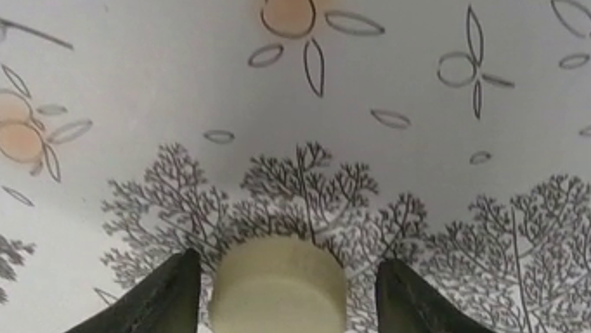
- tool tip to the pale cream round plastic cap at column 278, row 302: 1.0 centimeters
